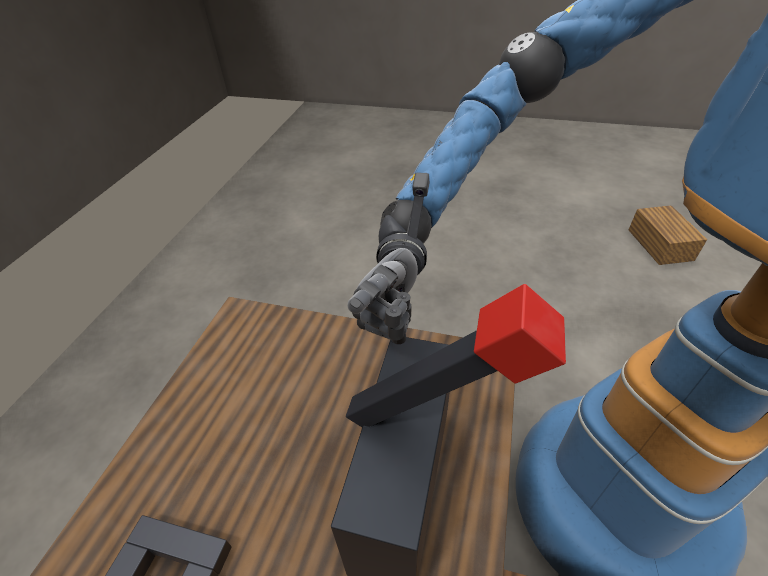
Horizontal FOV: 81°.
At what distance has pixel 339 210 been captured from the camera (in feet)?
8.26

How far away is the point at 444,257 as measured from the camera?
7.200 feet

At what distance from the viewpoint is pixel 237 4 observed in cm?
328.9

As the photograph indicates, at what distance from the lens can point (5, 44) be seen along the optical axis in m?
2.09

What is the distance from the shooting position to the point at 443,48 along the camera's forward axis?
3139mm

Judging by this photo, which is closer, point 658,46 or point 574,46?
point 574,46

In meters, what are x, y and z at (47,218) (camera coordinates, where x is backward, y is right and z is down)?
(-2.421, -1.822, -0.376)

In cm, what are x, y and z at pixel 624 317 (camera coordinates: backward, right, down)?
(-187.7, 101.0, 12.4)

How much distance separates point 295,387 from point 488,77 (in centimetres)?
58.4

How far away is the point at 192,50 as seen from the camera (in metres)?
3.31

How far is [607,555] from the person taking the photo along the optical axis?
1.07m

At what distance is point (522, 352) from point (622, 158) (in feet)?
9.77

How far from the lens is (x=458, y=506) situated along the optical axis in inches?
24.87

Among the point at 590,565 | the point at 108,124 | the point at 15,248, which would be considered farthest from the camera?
the point at 108,124

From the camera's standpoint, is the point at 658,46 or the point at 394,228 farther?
the point at 658,46

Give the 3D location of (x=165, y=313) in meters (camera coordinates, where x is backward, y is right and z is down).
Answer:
(-1.982, -0.969, 0.113)

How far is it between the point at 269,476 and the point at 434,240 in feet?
5.77

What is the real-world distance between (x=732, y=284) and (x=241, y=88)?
3650 millimetres

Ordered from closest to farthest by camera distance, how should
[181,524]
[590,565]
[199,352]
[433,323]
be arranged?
[181,524], [199,352], [590,565], [433,323]

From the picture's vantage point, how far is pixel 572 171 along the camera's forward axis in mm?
2740

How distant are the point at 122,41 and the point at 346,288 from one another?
2.16m

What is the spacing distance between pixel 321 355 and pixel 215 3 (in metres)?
3.54

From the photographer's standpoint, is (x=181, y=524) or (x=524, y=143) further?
(x=524, y=143)
